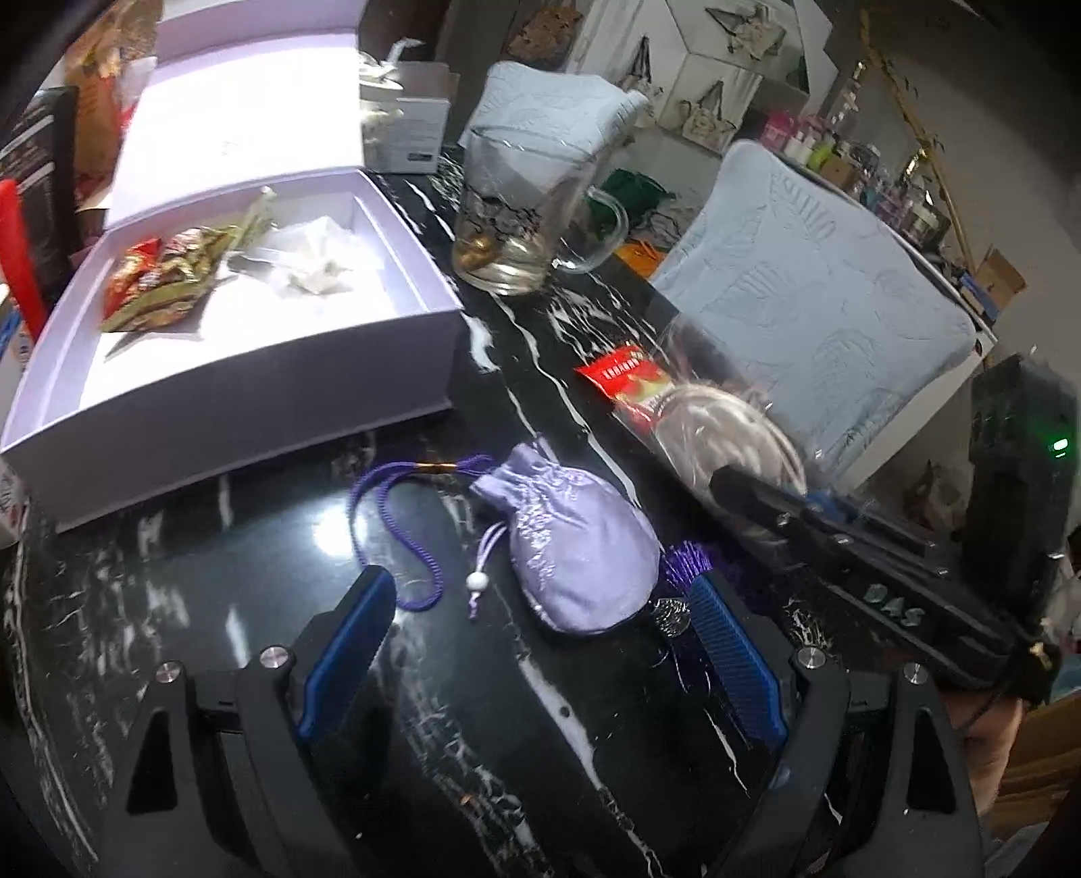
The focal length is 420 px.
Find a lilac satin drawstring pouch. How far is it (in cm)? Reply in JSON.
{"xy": [583, 550], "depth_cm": 13.9}
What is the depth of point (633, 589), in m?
0.140
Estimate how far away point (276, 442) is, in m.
0.150
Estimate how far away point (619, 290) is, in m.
0.333
